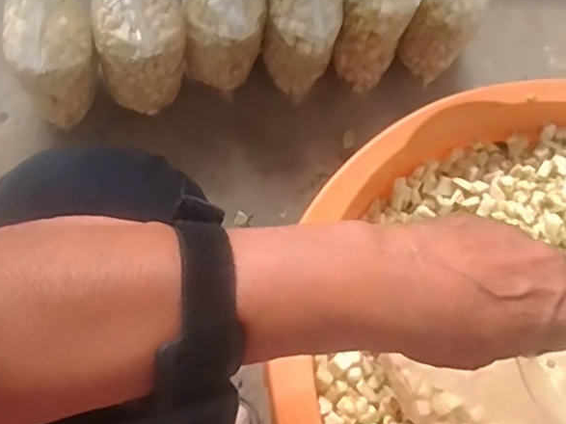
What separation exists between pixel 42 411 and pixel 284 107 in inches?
23.47

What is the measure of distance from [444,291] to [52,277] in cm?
15.1

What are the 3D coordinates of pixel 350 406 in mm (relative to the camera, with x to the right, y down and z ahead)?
(56, 167, 524)

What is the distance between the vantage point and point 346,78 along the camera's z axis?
30.20 inches

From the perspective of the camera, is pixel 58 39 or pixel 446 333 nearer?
pixel 446 333

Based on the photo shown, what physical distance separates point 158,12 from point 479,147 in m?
0.36

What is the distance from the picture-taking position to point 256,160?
2.440 feet

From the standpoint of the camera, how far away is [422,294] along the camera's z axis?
0.24 metres

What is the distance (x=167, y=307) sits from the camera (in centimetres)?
21.4

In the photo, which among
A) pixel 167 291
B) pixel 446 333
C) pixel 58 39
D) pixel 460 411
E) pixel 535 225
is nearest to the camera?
pixel 167 291

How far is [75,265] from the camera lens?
8.30 inches

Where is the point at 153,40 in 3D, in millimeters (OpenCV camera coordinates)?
(-136, -179, 613)

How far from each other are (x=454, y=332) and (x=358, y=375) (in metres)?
0.30

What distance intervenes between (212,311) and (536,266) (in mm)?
143

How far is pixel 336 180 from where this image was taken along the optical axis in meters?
0.52

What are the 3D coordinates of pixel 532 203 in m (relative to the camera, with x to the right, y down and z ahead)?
(0.228, -0.008, 0.579)

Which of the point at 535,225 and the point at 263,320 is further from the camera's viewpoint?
the point at 535,225

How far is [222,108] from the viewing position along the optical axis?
752 mm

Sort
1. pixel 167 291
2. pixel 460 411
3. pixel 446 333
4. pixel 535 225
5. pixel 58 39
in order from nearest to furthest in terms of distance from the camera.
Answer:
pixel 167 291
pixel 446 333
pixel 460 411
pixel 535 225
pixel 58 39

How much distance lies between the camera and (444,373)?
0.48 metres

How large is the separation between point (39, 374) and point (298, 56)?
1.788 ft

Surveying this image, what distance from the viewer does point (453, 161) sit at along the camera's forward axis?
1.982ft

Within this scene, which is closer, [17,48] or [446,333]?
[446,333]
